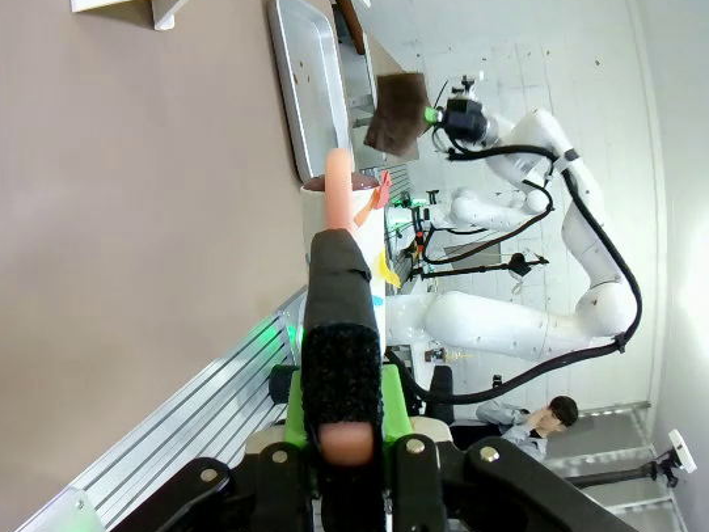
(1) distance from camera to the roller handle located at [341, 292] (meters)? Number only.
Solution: 0.120
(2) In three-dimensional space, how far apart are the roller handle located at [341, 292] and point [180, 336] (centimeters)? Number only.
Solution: 36.0
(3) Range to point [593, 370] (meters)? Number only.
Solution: 4.106
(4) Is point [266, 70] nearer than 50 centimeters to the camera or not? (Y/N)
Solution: N
